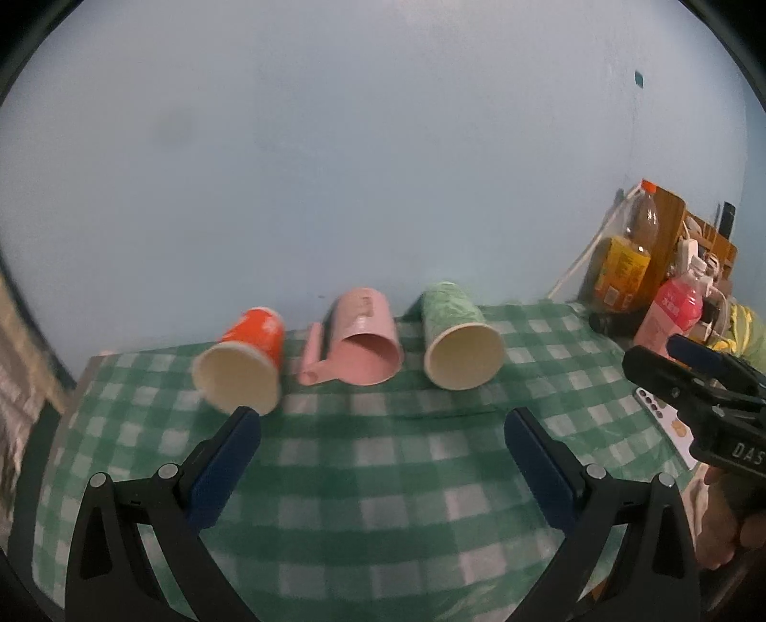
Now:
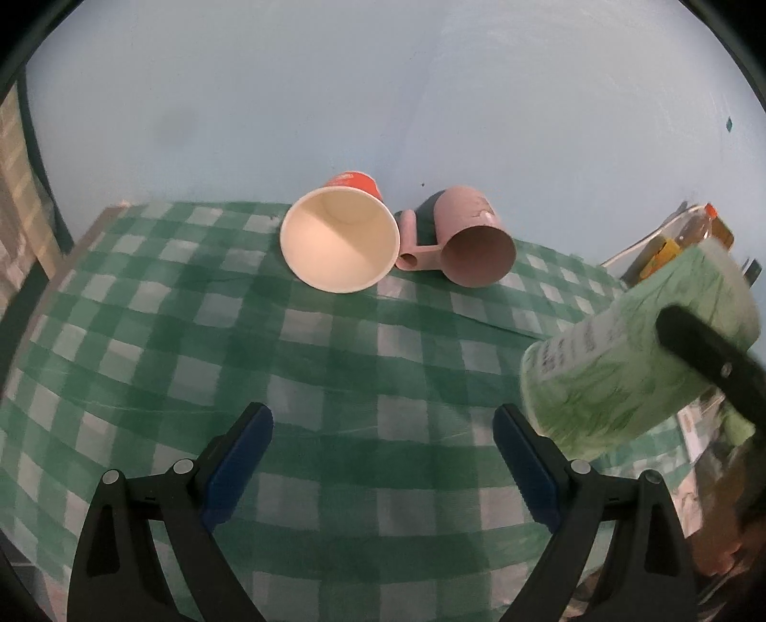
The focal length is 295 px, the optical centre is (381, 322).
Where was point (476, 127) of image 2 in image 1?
[344, 230]
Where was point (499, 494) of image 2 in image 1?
[388, 570]
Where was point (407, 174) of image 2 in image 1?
[303, 293]
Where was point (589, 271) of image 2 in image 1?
[530, 310]
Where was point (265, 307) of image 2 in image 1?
[202, 437]
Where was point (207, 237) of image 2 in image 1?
[164, 381]
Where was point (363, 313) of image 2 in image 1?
[271, 432]
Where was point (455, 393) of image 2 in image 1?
[344, 488]
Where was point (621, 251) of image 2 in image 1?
[564, 275]
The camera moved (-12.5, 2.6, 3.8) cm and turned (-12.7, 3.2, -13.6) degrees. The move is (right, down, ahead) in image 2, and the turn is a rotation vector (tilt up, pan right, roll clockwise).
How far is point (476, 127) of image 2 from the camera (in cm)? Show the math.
Same point in image 1: (344, 230)
Lens distortion: too large to triangulate
Depth ≈ 25.0 cm
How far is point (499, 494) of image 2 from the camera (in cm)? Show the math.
Same point in image 1: (388, 570)
Lens distortion: too large to triangulate
Depth ≈ 16.4 cm
